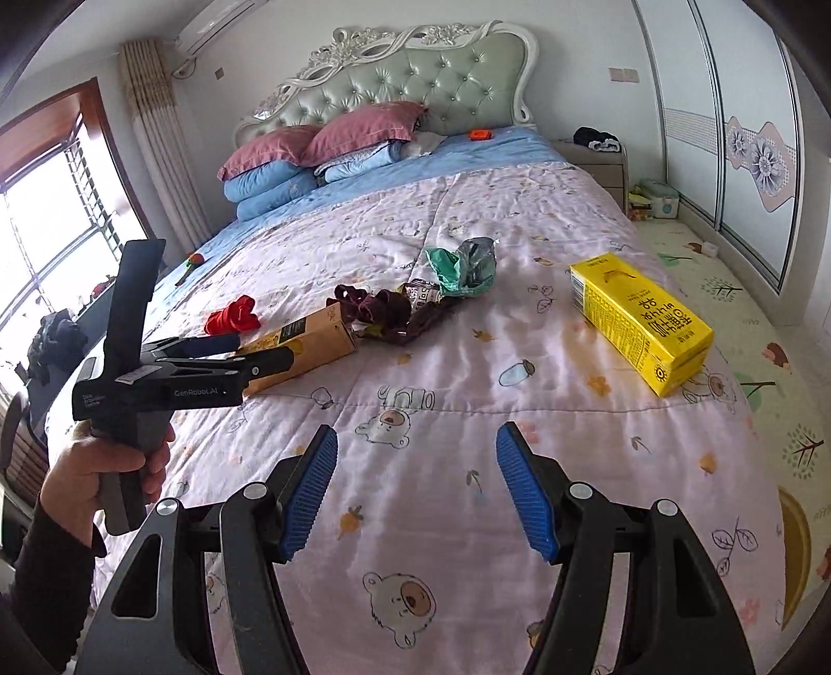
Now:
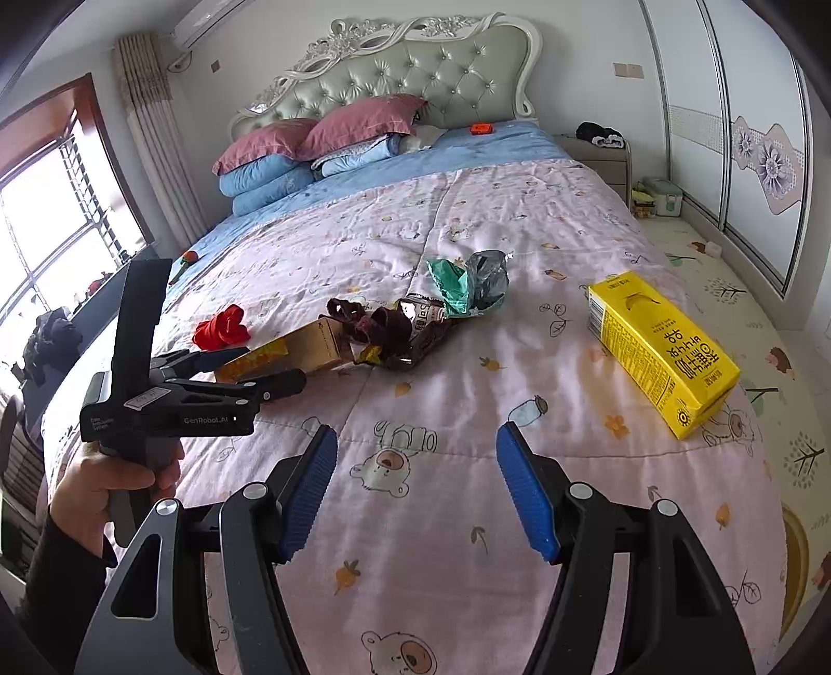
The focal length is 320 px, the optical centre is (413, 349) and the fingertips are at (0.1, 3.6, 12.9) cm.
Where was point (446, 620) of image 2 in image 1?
[444, 560]
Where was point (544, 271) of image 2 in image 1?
[533, 259]
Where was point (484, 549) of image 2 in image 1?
[479, 489]
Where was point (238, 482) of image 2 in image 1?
[248, 449]
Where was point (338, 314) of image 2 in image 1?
[345, 299]
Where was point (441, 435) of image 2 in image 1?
[438, 395]
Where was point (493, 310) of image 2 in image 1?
[483, 289]
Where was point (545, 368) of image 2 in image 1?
[532, 338]
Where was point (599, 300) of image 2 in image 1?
[579, 276]
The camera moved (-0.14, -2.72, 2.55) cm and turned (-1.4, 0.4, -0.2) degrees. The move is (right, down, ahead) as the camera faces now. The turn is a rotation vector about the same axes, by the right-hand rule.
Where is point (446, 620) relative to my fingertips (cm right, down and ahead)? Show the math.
In image 1: (444, 560)
Lens distortion: too large to triangulate
Estimated depth ≈ 10.9 cm
Right of the camera ≈ 1.5 cm
Down from the camera ≈ 12.7 cm
Offset = (right, down, depth) − fingertips = (1.5, 12.7, 10.9) − (0.1, 3.6, 12.9) = (1.4, 9.1, -2.0) cm
Is that point where the fingertips would close? no
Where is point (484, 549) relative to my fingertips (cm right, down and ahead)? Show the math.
In image 1: (479, 489)
Lens distortion: too large to triangulate
Estimated depth ≈ 13.3 cm
Right of the camera ≈ 3.5 cm
Down from the camera ≈ 9.9 cm
Offset = (right, down, depth) − fingertips = (3.5, 9.9, 13.3) − (0.1, 3.6, 12.9) = (3.4, 6.3, 0.4) cm
Is that point where the fingertips would close? no
